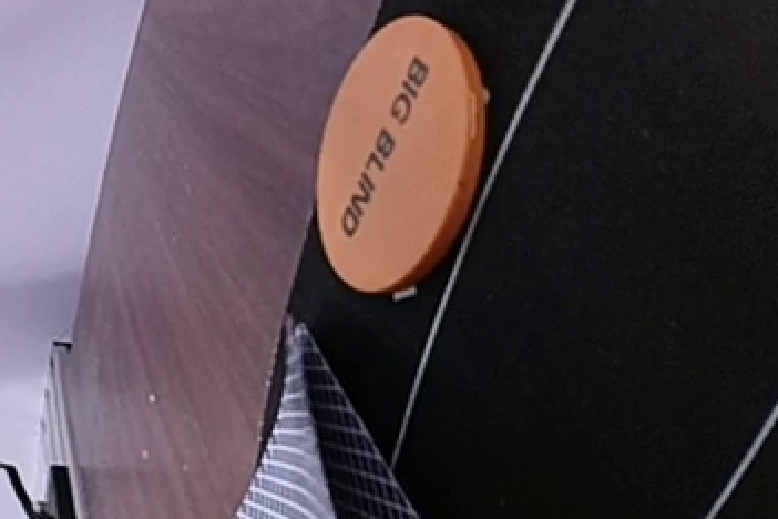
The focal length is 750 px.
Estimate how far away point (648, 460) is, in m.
0.076
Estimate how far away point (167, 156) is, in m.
0.289
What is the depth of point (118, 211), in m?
0.366
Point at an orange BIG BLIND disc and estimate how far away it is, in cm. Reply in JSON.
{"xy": [404, 140], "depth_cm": 12.2}
